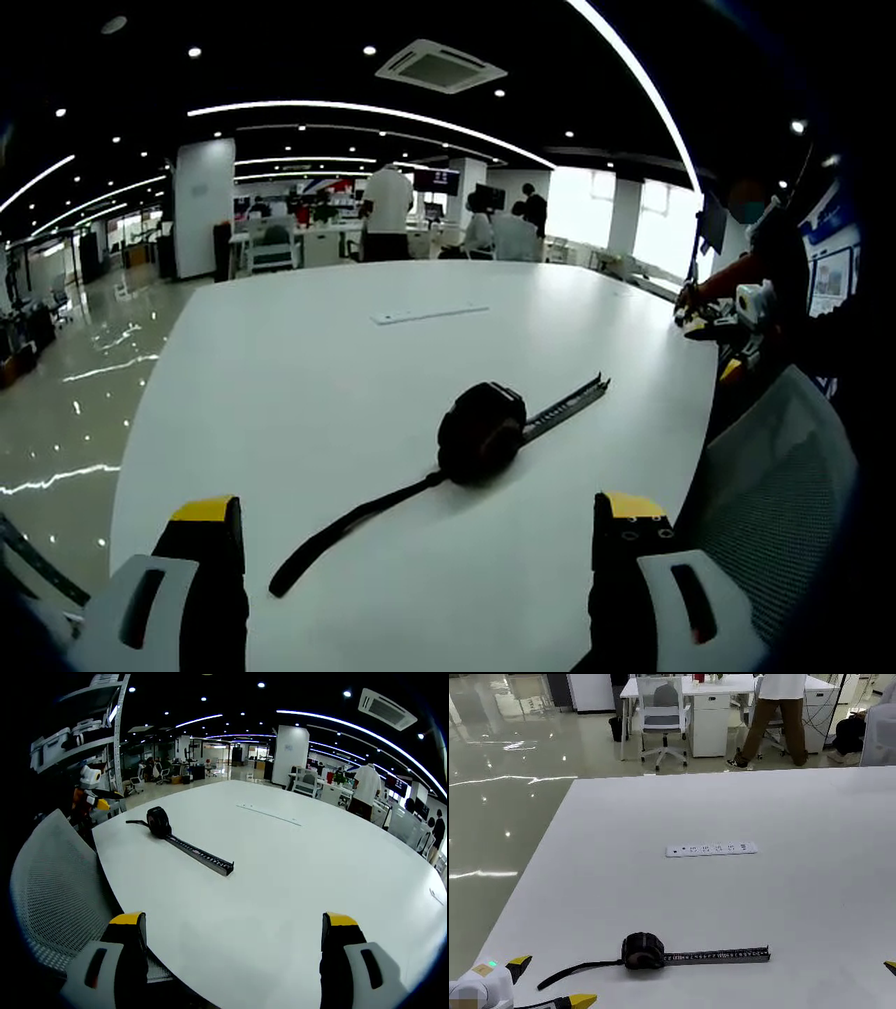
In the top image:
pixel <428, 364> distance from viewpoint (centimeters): 44
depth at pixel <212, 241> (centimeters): 375
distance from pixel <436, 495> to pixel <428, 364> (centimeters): 23
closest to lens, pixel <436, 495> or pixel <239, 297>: pixel <436, 495>
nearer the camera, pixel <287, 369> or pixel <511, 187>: pixel <287, 369>
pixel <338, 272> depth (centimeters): 92
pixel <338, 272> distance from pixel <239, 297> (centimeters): 35
